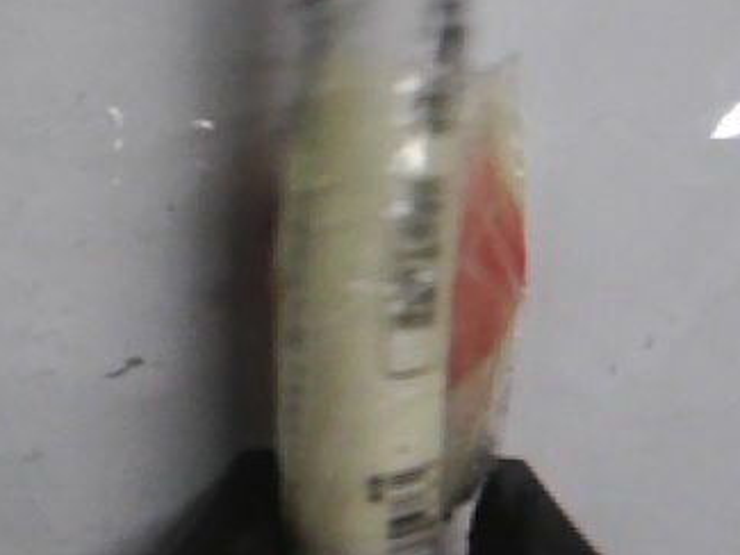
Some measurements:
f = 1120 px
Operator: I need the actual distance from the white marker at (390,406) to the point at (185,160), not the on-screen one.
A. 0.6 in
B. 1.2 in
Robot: B. 1.2 in
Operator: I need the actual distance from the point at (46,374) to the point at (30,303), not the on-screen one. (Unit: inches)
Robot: 0.3 in.
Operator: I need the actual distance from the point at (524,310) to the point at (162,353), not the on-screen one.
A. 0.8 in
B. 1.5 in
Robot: B. 1.5 in
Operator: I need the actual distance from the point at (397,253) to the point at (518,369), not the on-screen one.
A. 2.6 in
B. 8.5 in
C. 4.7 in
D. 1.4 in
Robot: D. 1.4 in
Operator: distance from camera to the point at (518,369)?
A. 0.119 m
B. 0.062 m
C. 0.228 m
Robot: A. 0.119 m
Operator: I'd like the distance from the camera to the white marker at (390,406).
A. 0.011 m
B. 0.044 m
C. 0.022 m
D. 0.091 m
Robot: D. 0.091 m
